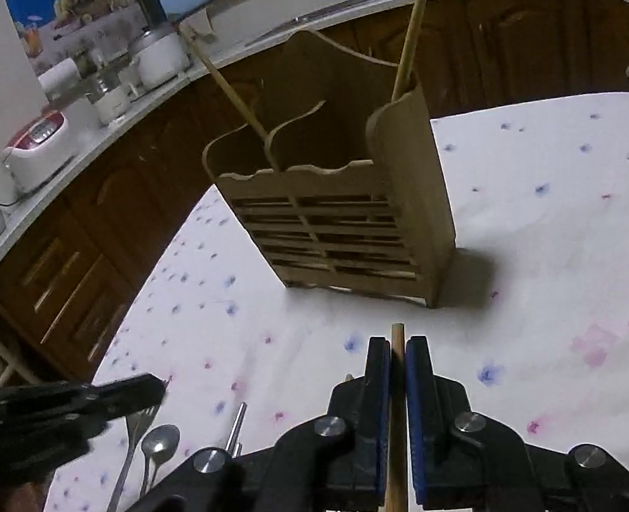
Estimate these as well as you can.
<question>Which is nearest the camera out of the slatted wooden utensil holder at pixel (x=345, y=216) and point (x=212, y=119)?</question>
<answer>The slatted wooden utensil holder at pixel (x=345, y=216).</answer>
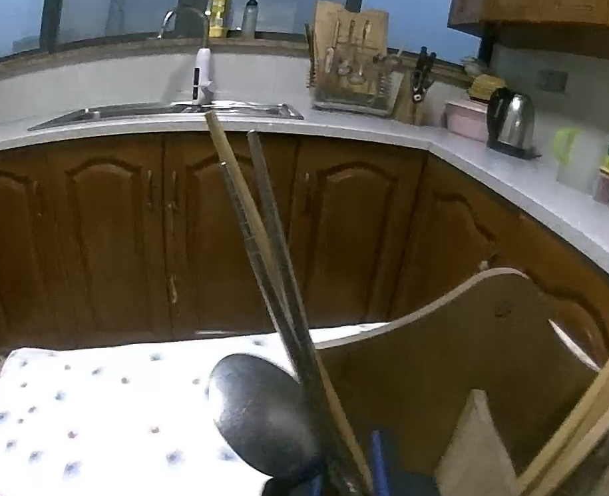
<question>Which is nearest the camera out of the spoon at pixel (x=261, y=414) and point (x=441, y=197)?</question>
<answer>The spoon at pixel (x=261, y=414).</answer>
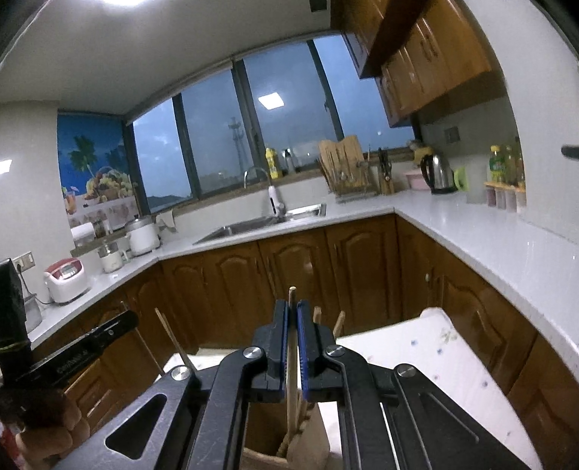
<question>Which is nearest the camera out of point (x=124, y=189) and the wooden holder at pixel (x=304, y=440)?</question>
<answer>The wooden holder at pixel (x=304, y=440).</answer>
